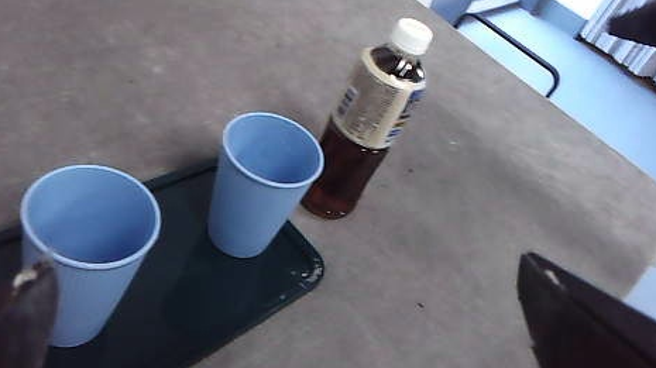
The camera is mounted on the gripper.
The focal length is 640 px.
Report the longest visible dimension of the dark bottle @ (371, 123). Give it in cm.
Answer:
21 cm
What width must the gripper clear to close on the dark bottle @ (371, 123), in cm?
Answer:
6 cm
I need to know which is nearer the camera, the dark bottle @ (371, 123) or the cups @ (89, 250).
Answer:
the cups
